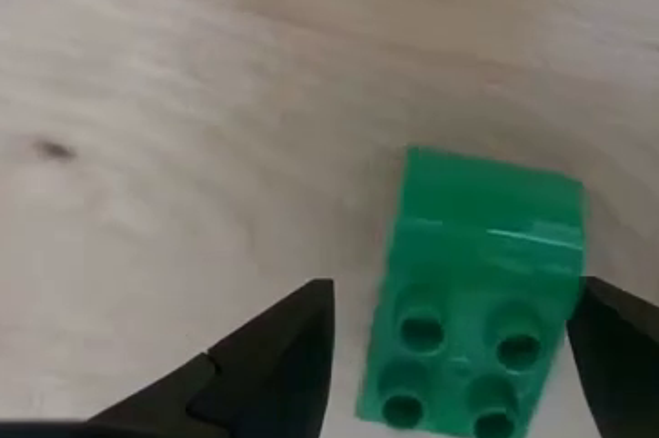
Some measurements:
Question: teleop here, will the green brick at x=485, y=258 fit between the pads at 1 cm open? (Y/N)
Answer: N

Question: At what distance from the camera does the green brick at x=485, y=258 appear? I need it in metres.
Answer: 0.093

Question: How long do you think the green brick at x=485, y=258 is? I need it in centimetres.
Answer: 4.9

